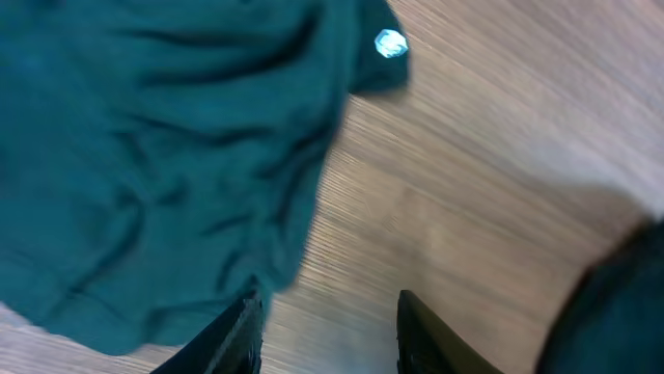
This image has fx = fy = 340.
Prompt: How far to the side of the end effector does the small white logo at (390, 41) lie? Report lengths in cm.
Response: Estimate: 4.2 cm to the right.

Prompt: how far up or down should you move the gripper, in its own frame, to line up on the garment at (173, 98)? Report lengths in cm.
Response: Move 4.0 cm up.

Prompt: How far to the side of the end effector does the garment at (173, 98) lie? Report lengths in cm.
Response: Estimate: 7.5 cm to the left.

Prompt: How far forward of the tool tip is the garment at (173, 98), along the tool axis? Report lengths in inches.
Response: Around 3.6 in forward.

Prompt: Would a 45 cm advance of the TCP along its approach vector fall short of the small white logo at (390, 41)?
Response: no

